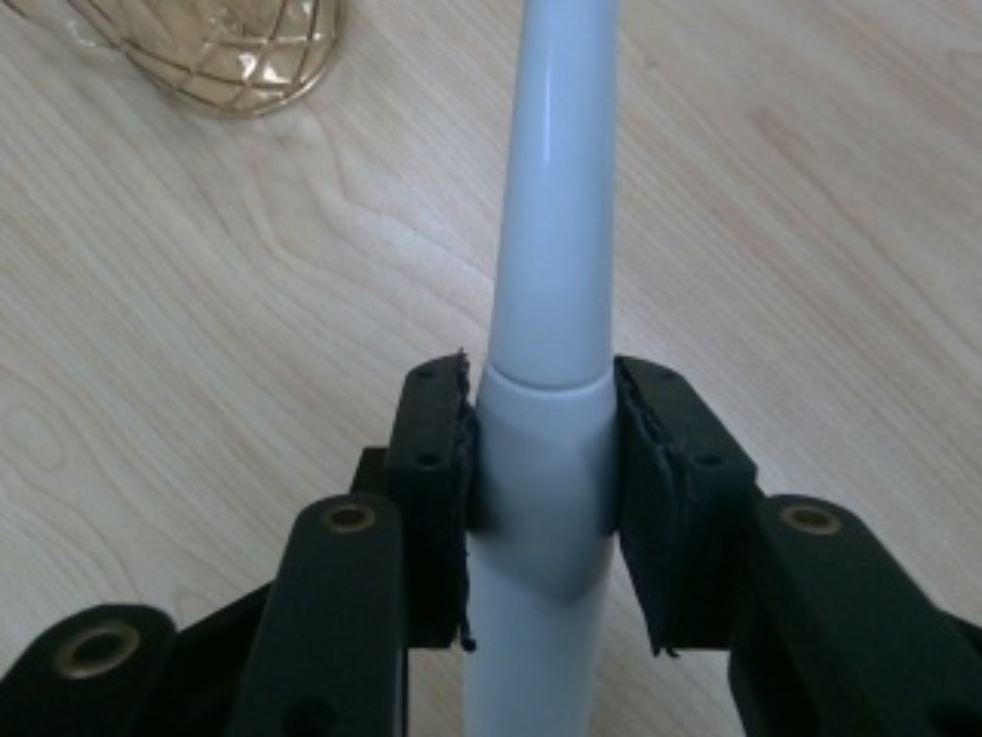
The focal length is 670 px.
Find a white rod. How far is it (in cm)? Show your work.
Position in the image: (547, 403)
Edges: (490, 365), (610, 372)
Span in the image = sqrt((610 - 490)^2 + (372 - 365)^2) = 120 px
Real span: about 1.5 cm
Depth = focal length * real span / span in the image = 670 * 1.5 / 120 = 8.4 cm
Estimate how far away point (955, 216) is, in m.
0.20
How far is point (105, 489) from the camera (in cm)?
19.8
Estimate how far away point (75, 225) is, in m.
0.21
